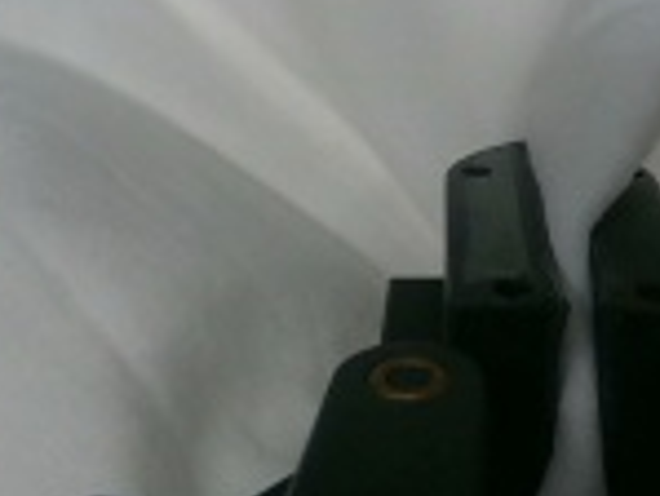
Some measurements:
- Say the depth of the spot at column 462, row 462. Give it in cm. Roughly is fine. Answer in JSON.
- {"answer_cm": 7}
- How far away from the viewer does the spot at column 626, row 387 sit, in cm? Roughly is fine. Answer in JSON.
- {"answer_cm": 8}
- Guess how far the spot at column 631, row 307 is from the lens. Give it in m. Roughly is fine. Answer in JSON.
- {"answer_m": 0.08}
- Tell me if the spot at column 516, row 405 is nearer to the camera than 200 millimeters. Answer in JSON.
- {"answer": true}
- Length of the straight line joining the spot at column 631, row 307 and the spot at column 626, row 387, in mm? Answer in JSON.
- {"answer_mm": 7}
